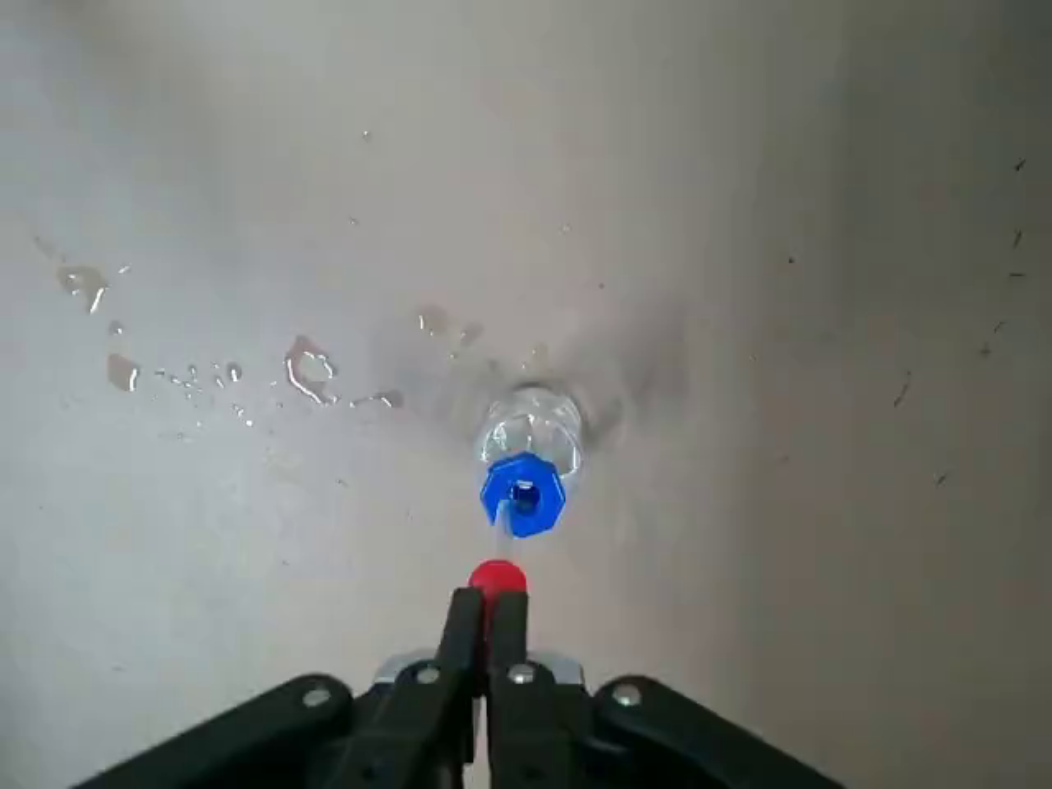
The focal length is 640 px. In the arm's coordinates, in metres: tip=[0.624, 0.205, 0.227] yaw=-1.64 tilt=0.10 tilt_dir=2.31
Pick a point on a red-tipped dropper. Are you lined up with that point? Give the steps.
Red-tipped dropper: pixel (497, 576)
Where the gripper would land: (527, 476)
Offset right in the picture ≈ 0.000 m
Offset up in the picture ≈ 0.008 m (measured parallel to the ground, though from here the point appears below the landing spot)
Picture right, in the arm's axes = (cos(yaw), sin(yaw)) = (cos(-1.64), sin(-1.64)) = (-0.069, -0.998)
Picture up, in the arm's axes = (-sin(yaw), cos(yaw)) = (0.998, -0.069)
Move = offset right × picture right + offset up × picture up = 0.000 × (-0.069, -0.998) + 0.008 × (0.998, -0.069) = (0.008, -0.001) m
New position = tip + move = (0.624, 0.205) + (0.008, -0.001) = (0.632, 0.204) m
Length of the move = √(0.008² + (-0.001)²) = 0.008 m
Lined up (within 0.02 m)? 0.008 < 0.02, so yes
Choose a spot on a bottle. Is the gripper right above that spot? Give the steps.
Bottle: pixel (530, 442)
Where the gripper would land: (527, 476)
Offset right in the picture ≈ 0.000 m
Offset up in the picture ≈ 0.007 m
Picture right, in the arm's axes = (cos(yaw), sin(yaw)) = (cos(-1.64), sin(-1.64)) = (-0.069, -0.998)
Picture up, in the arm's axes = (-sin(yaw), cos(yaw)) = (0.998, -0.069)
Move = offset right × picture right + offset up × picture up = 0.000 × (-0.069, -0.998) + 0.007 × (0.998, -0.069) = (0.007, 0.000) m
New position = tip + move = (0.624, 0.205) + (0.007, 0.000) = (0.631, 0.205) m
Length of the move = √(0.007² + 0.000²) = 0.007 m
Lined up (within 0.02 m)? 0.007 < 0.02, so yes
